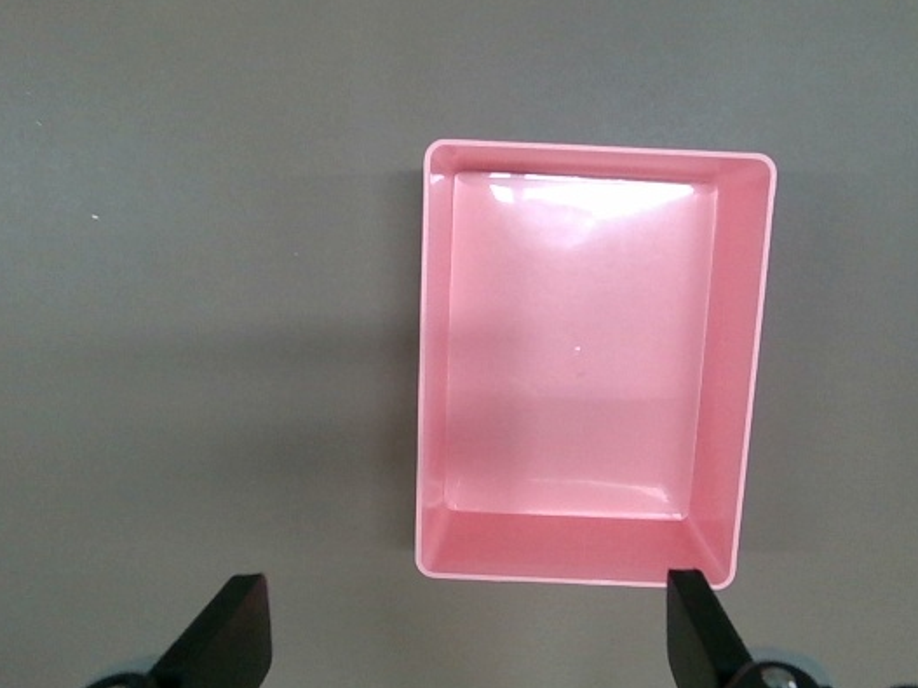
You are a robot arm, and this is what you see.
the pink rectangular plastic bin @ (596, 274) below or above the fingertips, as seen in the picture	above
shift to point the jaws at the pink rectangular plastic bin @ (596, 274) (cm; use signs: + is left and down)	(-8.5, -6.5)
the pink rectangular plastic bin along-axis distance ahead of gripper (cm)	41.1
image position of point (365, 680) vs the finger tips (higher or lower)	lower
